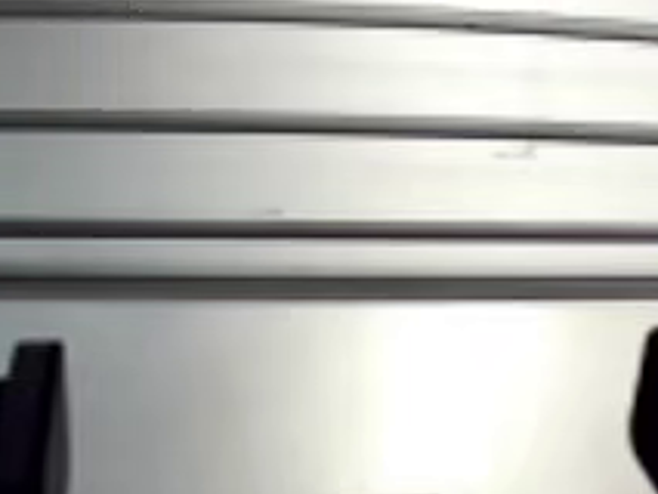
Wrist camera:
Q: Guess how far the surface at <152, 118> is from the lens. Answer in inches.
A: approx. 20.4 in
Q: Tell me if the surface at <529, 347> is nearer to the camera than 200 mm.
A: no
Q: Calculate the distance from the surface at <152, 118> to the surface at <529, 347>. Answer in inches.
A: approx. 8.5 in
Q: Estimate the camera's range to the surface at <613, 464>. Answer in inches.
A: approx. 24.3 in
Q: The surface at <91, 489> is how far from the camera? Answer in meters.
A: approx. 0.563 m
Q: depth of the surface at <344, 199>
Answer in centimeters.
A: approx. 54.5 cm
